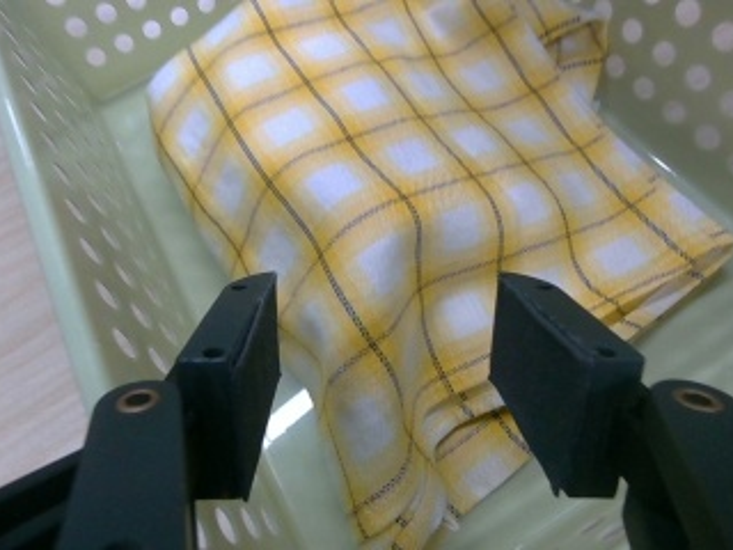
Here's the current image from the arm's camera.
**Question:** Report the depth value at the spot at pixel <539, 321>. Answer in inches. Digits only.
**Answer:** 3.4

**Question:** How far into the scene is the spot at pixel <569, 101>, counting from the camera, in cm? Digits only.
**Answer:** 19.4

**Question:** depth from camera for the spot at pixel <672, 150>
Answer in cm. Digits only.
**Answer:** 19.4

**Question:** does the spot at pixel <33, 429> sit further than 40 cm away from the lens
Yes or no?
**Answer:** no

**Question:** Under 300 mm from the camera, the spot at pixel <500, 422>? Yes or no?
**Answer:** yes

